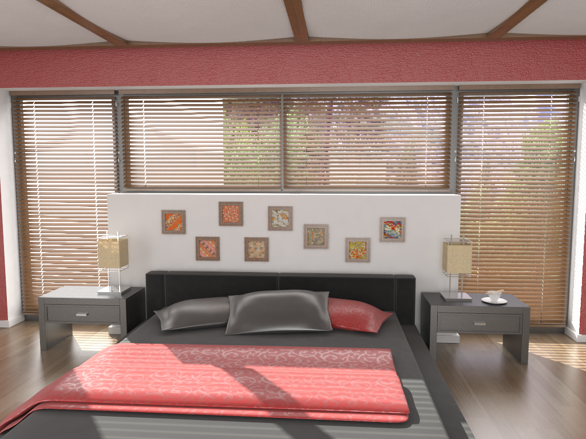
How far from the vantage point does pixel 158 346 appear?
305 cm

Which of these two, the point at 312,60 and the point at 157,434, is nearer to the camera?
the point at 157,434

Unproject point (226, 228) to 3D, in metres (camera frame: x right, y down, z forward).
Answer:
(-0.55, 0.08, 4.20)

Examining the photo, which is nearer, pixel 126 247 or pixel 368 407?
pixel 368 407

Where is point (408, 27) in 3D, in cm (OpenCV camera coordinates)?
(75, -125, 330)

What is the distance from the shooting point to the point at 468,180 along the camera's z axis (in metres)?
4.33

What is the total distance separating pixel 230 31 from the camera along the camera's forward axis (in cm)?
342

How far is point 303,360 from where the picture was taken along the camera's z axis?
2.84 meters

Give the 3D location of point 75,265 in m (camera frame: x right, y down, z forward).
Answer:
(-1.99, 0.42, 4.64)

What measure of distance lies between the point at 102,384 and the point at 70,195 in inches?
104

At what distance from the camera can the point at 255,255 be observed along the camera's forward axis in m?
4.20

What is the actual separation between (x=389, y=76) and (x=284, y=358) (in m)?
2.42

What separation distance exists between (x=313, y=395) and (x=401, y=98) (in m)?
2.77

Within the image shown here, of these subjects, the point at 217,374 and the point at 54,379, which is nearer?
the point at 217,374

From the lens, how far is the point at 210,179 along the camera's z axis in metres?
4.51

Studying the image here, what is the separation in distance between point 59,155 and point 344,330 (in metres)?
2.97

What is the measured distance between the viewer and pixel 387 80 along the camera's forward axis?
4078 millimetres

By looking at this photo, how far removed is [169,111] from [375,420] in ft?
10.7

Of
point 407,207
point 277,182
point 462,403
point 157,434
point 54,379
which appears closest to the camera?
point 157,434

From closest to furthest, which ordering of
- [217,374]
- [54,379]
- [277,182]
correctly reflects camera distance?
1. [217,374]
2. [54,379]
3. [277,182]

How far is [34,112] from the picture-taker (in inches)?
177

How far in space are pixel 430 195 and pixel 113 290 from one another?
2.63 m

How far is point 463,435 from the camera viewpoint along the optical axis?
2320 mm
